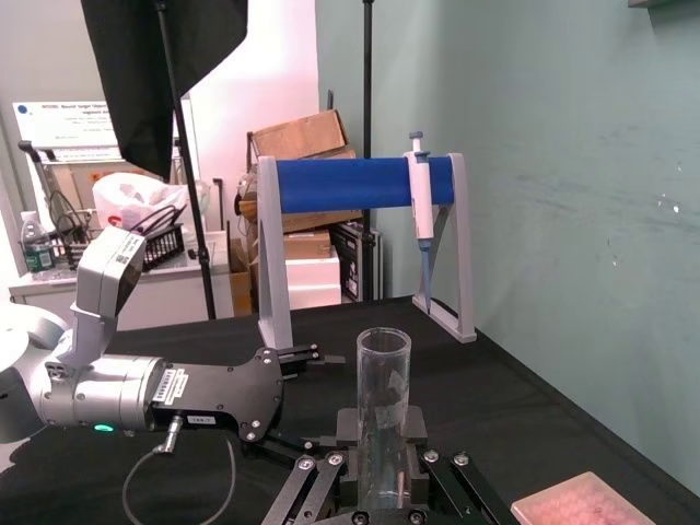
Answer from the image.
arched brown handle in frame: no
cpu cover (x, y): not found
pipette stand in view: yes
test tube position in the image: (383, 416)
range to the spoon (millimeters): not in frame
